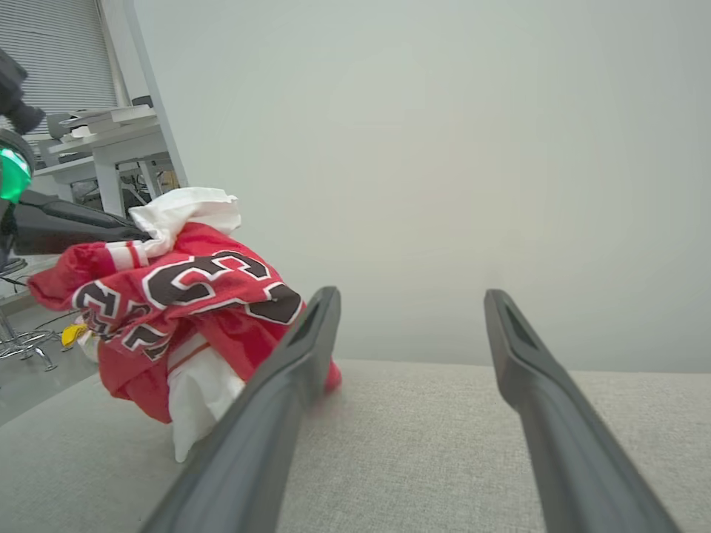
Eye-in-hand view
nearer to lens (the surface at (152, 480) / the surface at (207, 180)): the surface at (152, 480)
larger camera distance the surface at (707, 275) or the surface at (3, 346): the surface at (3, 346)
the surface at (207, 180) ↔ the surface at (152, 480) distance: 56.6cm
